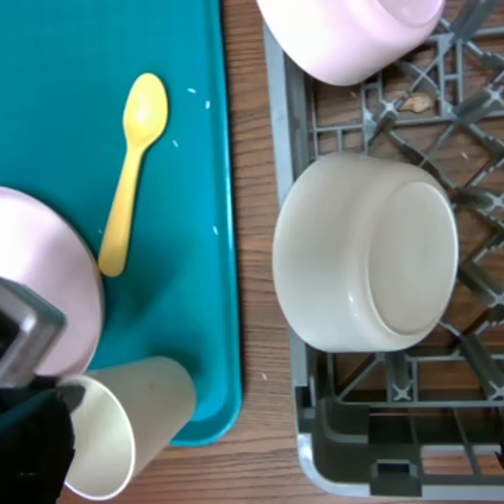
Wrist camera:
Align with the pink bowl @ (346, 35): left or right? right
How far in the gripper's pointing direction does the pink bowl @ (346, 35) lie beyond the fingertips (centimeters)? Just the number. 16.9
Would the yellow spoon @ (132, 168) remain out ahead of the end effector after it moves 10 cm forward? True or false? True
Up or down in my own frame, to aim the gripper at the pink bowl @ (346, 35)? up
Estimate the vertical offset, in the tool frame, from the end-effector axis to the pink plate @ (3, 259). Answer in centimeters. down 9.6
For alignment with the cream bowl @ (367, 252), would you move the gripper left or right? right
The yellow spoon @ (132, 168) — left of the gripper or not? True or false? True
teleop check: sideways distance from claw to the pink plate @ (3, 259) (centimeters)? left 24.2
